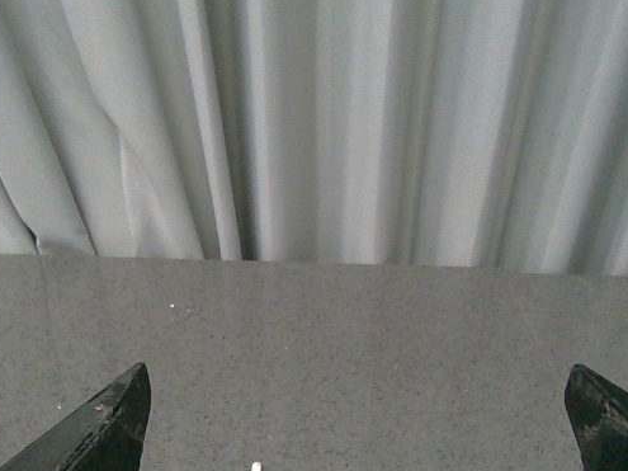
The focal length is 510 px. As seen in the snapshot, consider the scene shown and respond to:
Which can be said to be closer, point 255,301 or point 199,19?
point 199,19

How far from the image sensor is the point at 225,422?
44.1 cm

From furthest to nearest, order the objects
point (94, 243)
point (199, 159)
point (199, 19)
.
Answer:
point (94, 243) > point (199, 159) > point (199, 19)

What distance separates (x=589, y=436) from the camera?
0.297 feet

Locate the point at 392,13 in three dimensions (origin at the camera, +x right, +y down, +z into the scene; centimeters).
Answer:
(8.3, -23.3, 54.4)

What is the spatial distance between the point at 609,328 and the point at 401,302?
0.758 feet

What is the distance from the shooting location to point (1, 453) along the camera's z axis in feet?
1.343

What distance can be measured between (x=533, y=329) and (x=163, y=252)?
48.7 cm

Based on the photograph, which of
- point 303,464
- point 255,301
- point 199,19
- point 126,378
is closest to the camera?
point 126,378

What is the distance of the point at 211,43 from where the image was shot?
0.578 m

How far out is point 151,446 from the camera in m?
0.417

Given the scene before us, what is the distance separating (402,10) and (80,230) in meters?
0.507

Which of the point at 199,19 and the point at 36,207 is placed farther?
the point at 36,207

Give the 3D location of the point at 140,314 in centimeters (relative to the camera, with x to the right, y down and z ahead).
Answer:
(-20.3, 9.2, 58.3)

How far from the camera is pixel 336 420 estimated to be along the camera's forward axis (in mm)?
442

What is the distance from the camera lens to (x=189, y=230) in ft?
2.271

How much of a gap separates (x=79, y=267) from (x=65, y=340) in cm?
15.6

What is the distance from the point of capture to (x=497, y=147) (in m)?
0.612

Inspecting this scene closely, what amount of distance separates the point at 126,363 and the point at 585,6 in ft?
2.028

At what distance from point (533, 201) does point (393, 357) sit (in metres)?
0.310

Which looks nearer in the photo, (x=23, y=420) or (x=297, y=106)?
(x=23, y=420)

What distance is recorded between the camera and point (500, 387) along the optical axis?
478 millimetres

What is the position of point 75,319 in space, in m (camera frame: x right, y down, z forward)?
(-0.276, 0.097, 0.574)
